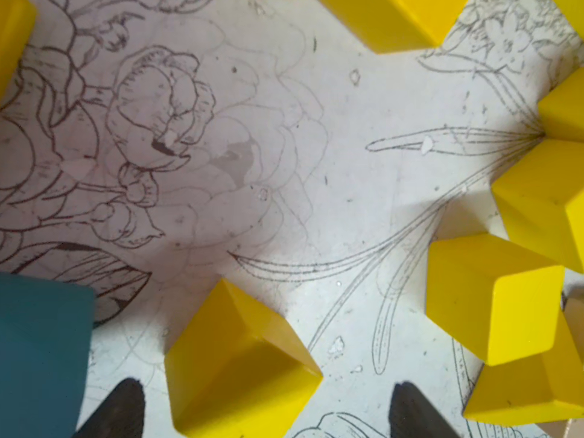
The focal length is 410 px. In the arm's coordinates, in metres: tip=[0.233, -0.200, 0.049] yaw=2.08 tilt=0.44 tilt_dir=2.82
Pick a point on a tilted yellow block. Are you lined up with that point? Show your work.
Tilted yellow block: at (244, 377)
Going straight down, the gripper lands at: (256, 375)
Offset right in the image ~ -0.003 m
Offset up in the image ~ 0.001 m
Image right, in the arm's axes = (cos(yaw), sin(yaw)) = (cos(2.08), sin(2.08)) = (-0.487, 0.873)
Image up, in the arm's axes = (-sin(yaw), cos(yaw)) = (-0.873, -0.487)
Move = offset right * image right + offset up * image up = -0.003 * (-0.487, 0.873) + 0.001 * (-0.873, -0.487) = (0.001, -0.003) m
Goal = tip + move = (0.233, -0.200) + (0.001, -0.003) = (0.234, -0.203) m
Distance to move = sqrt(0.001**2 + (-0.003)**2) = 0.003 m
Lined up (within 0.02 m)? 0.003 < 0.02, so yes
